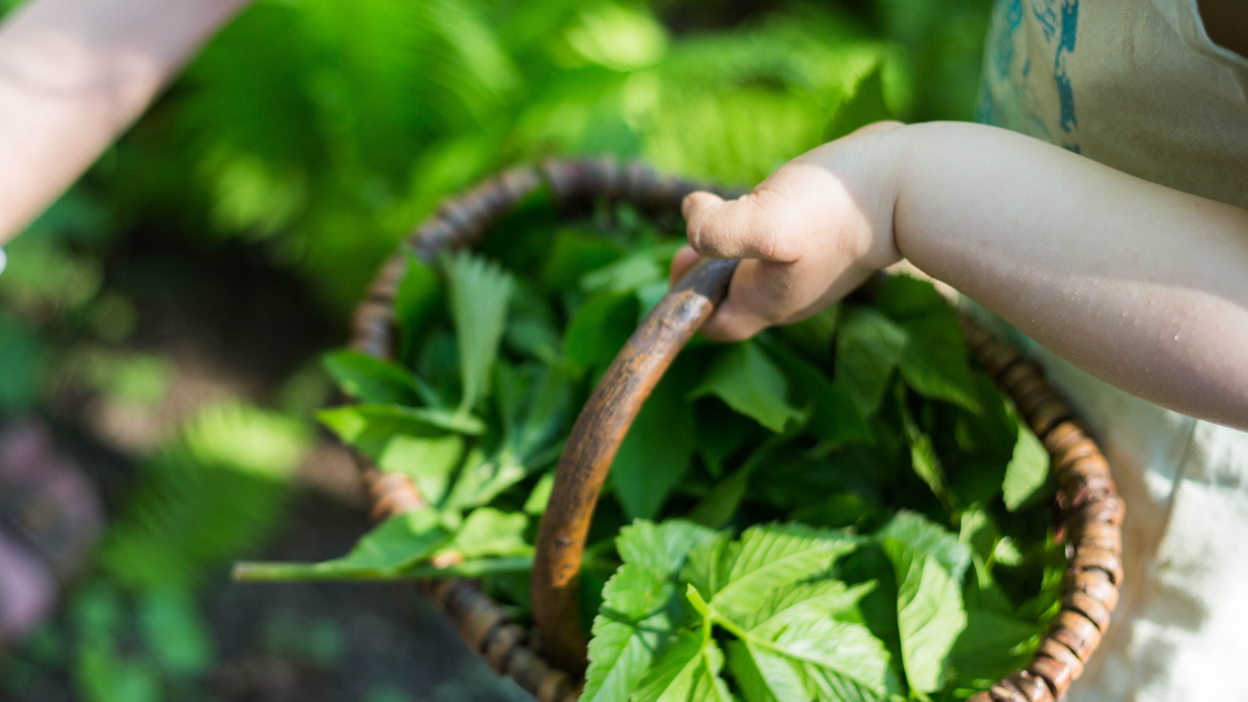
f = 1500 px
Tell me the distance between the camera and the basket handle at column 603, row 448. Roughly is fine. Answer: 46 centimetres
